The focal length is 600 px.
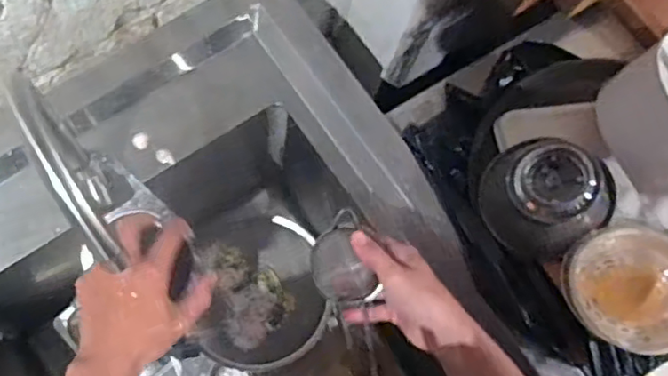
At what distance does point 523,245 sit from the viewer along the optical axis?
729 millimetres

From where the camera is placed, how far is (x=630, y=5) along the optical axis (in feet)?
2.753

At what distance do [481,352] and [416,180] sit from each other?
26.1 cm

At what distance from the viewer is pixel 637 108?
690 millimetres

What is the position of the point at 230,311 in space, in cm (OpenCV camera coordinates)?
(-16.7, 19.8, 92.2)

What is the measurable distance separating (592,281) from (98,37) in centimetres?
65.0

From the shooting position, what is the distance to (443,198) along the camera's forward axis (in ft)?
2.365

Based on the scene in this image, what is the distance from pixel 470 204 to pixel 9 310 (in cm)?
65.2

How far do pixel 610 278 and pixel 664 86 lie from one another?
0.203 meters

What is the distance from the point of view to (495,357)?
0.505 metres

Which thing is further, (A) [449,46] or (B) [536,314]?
(A) [449,46]

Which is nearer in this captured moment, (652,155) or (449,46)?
(652,155)

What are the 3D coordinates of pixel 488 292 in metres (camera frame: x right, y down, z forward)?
(0.168, 0.120, 0.686)

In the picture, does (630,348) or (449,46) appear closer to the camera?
(630,348)

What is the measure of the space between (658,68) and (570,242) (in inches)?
7.77

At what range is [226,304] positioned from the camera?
924 mm

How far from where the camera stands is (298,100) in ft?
2.469

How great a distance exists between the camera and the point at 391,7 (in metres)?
1.027

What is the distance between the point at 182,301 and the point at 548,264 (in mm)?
425

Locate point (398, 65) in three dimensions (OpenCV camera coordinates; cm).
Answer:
(9.2, -18.2, 97.5)

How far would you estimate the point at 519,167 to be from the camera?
68.1cm
